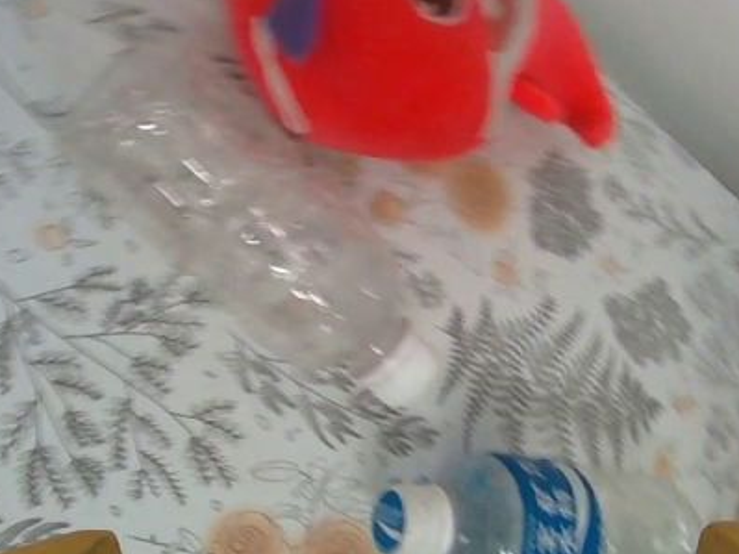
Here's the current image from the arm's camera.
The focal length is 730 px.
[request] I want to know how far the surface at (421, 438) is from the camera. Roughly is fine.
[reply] From the lens, the surface at (421, 438) is about 34 centimeters away.
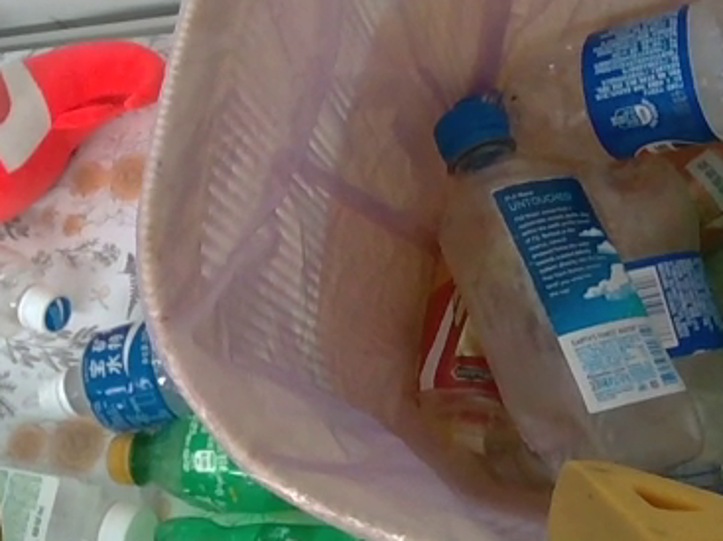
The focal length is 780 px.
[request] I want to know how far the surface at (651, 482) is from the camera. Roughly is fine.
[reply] From the lens, the surface at (651, 482) is about 9 centimeters away.
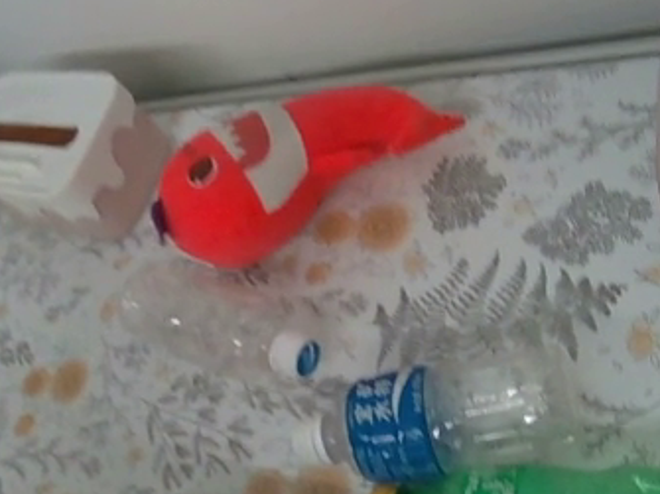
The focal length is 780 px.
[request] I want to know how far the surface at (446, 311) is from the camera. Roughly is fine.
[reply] From the lens, the surface at (446, 311) is about 52 centimeters away.
